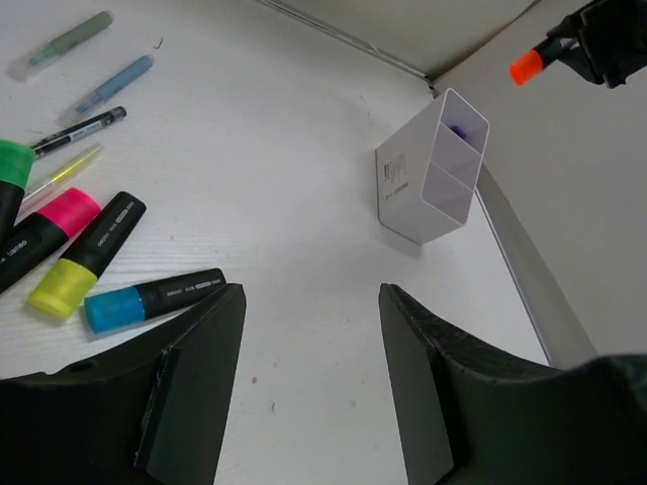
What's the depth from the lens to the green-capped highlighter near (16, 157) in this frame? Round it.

25 cm

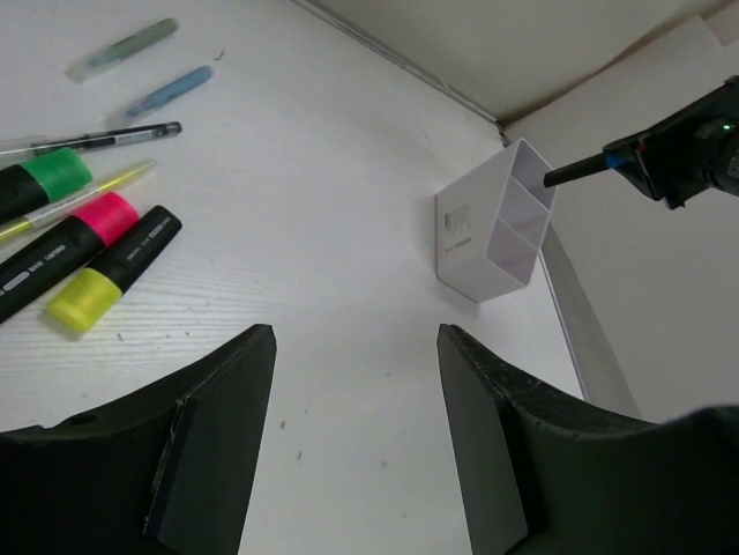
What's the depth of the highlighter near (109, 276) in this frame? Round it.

28 cm

